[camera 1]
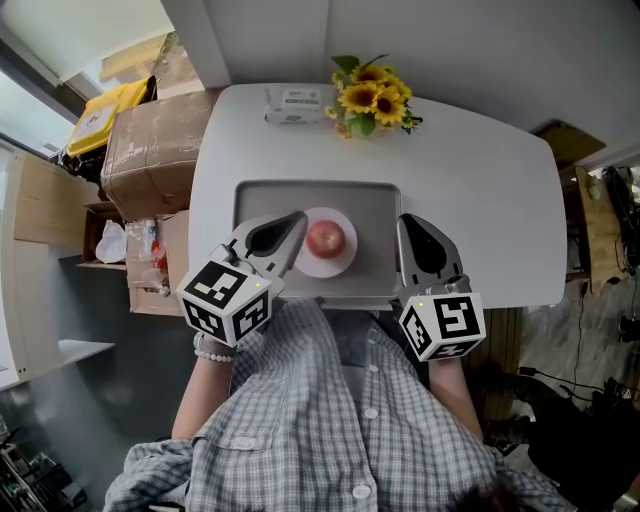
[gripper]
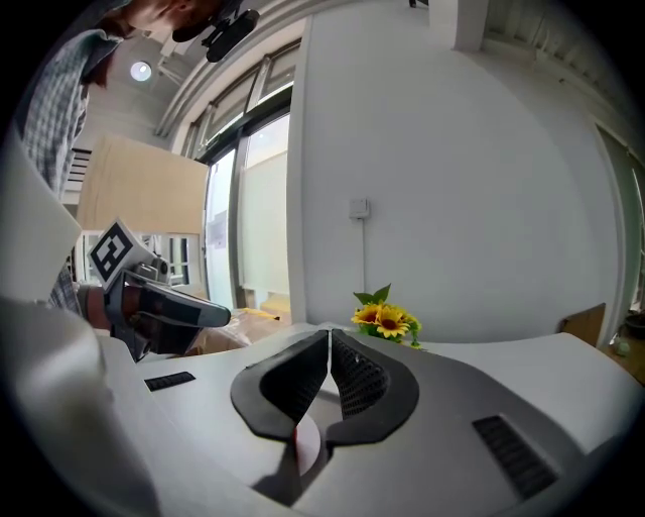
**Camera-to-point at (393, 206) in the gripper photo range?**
564 mm.

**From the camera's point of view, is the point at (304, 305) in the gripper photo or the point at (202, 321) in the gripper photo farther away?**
The point at (304, 305) in the gripper photo.

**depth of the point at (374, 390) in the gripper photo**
63 mm.

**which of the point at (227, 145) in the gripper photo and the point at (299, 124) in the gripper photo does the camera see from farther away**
The point at (227, 145) in the gripper photo.

